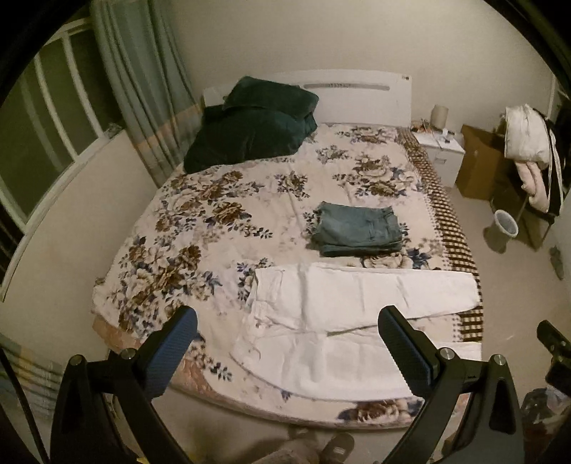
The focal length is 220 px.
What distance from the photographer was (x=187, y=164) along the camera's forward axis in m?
1.310

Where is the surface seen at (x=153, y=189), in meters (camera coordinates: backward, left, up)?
(-1.466, 1.046, 0.413)

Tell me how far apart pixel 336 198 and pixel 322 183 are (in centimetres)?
13.3

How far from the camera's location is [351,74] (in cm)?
126.6

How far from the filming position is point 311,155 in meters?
1.231

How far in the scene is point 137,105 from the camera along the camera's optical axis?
1008mm

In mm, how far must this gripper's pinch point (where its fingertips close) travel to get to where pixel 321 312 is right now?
552

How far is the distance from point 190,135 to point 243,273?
1.577 meters

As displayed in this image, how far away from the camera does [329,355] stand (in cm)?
56.7

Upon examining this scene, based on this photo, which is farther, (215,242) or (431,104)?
(431,104)

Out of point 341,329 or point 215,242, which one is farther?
point 215,242

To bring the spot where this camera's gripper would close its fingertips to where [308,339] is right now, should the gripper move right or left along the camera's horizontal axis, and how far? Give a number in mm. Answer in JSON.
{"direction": "right", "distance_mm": 68}

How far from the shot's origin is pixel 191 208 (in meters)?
1.066

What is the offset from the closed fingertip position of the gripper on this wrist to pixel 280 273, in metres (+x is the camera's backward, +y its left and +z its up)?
(-0.617, 0.019, -0.076)

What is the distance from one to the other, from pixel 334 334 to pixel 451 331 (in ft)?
1.302

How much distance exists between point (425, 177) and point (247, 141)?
3.515ft

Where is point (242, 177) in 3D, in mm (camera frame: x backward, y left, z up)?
(-1170, 243, 360)

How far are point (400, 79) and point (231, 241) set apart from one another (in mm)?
1723

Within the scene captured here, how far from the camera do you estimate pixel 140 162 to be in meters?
1.285

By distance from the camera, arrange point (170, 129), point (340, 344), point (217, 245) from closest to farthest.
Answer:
1. point (340, 344)
2. point (217, 245)
3. point (170, 129)

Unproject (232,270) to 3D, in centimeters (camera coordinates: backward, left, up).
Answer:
(-79.2, 19.7, -10.5)

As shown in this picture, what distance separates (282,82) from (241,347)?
5.902ft

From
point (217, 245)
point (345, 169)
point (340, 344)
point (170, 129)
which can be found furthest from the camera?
point (170, 129)

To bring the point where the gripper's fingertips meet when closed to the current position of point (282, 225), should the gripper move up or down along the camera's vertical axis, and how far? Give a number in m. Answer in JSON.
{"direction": "up", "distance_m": 0.101}

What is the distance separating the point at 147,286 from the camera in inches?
31.46

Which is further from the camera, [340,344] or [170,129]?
[170,129]

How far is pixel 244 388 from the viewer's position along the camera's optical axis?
0.553 meters
